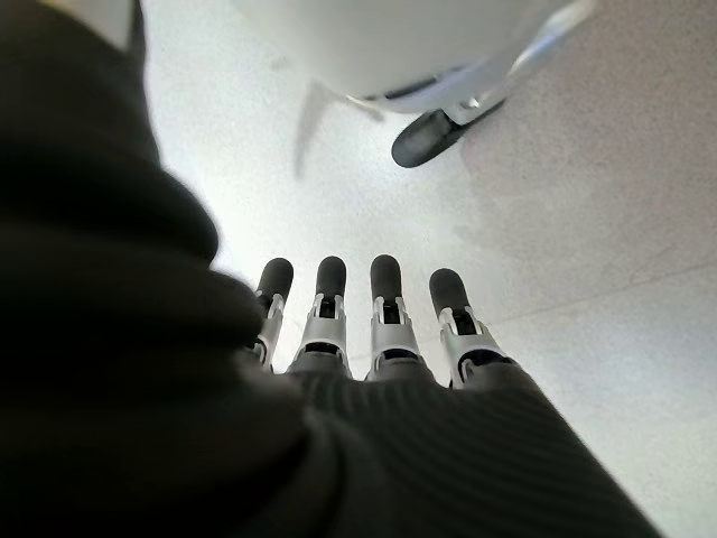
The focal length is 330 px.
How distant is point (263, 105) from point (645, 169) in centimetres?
60.4

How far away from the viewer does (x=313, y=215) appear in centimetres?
63.7

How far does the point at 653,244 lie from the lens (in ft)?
1.475

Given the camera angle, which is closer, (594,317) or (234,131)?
(594,317)

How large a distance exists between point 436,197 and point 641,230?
0.276m

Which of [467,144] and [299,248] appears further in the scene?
[299,248]

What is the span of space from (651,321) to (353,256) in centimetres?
44.9

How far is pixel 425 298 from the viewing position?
1.917 feet

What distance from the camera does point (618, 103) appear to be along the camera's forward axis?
43.6cm

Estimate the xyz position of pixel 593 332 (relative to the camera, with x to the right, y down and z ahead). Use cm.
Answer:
(39.1, 9.3, 49.4)

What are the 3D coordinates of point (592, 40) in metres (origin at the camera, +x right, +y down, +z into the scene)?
(0.347, -0.303, 0.434)

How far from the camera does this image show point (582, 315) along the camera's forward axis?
1.627 ft

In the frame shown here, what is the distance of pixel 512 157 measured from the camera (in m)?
0.488

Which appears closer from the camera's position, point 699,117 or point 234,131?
point 699,117

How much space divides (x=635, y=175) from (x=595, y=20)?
21.0cm

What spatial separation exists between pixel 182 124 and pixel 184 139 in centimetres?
2.9

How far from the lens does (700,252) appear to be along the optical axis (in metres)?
0.432

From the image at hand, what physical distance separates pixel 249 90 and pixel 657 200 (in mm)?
668

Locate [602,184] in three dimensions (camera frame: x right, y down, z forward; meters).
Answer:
(0.376, -0.118, 0.459)

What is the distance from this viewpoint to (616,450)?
506mm

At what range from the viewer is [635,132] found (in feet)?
1.430
